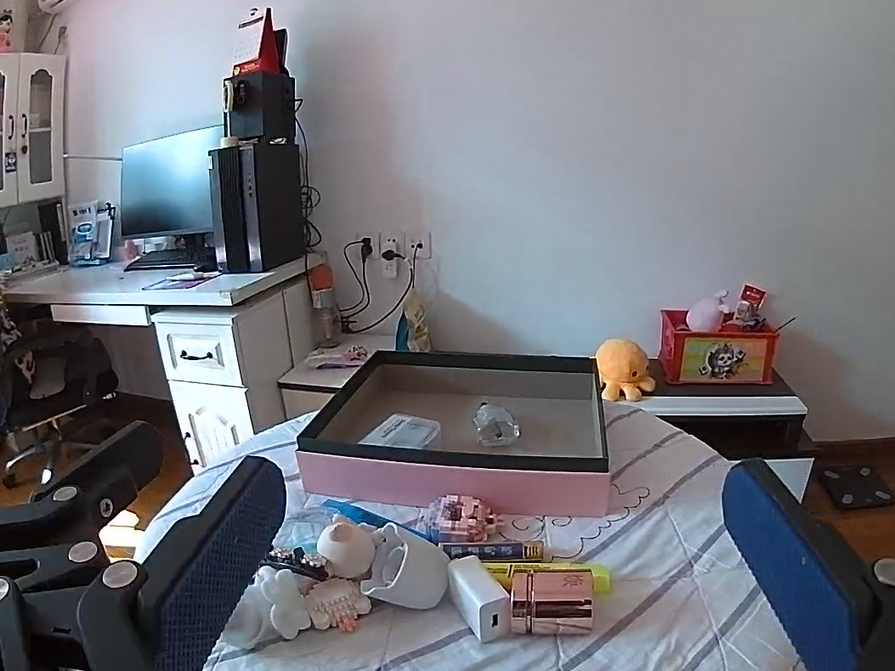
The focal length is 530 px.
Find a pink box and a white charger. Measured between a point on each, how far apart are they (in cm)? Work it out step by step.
Pink box: at (554, 470), depth: about 42.1 cm
White charger: at (484, 605), depth: about 29.0 cm
Offset in the image plane: about 7.4 cm
Depth offset = 42.1 - 29.0 = 13.1 cm
Straight-line distance = sqrt(offset in the image plane^2 + depth offset^2) = sqrt(7.4^2 + 13.1^2) = 15.0 cm
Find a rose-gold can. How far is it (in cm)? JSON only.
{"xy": [550, 601], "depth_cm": 29.1}
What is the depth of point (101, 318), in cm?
125.6
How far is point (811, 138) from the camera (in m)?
1.397
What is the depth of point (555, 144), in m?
1.519
